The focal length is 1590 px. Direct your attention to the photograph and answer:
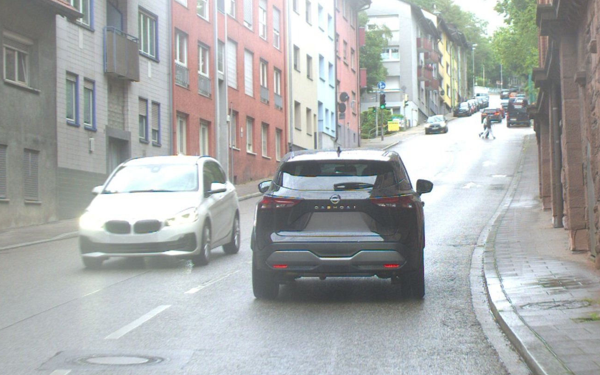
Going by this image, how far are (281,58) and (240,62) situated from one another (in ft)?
32.3

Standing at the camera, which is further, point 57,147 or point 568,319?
point 57,147

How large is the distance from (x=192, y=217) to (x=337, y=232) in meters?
6.97

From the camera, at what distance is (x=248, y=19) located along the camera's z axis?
6196 centimetres

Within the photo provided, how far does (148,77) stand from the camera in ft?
152

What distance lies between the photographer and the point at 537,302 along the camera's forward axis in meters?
15.3

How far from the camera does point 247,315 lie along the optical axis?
1561 centimetres

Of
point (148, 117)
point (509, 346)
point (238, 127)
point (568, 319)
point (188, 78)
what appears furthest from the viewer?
point (238, 127)

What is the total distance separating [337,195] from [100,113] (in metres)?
27.2

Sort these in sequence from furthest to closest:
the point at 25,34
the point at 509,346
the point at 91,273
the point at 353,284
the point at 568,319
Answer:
the point at 25,34 > the point at 91,273 > the point at 353,284 > the point at 568,319 > the point at 509,346

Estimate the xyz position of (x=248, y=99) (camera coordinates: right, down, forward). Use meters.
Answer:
(-2.01, -3.39, 61.63)

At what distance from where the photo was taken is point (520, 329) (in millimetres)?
13654

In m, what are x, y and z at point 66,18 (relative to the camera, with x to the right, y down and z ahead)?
(-5.70, -4.09, 38.82)

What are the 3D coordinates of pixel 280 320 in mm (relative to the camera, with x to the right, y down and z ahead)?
(-194, 1300, 15579)

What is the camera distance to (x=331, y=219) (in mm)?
15780

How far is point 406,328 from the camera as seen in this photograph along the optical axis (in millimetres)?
14114

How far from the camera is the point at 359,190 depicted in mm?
15776

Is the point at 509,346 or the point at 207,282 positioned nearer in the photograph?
the point at 509,346

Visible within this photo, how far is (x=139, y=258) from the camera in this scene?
2244 centimetres

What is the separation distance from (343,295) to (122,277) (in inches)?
211

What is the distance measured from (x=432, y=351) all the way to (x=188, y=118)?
39169 millimetres

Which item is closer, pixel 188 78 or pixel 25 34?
pixel 25 34

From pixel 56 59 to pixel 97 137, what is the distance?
155 inches
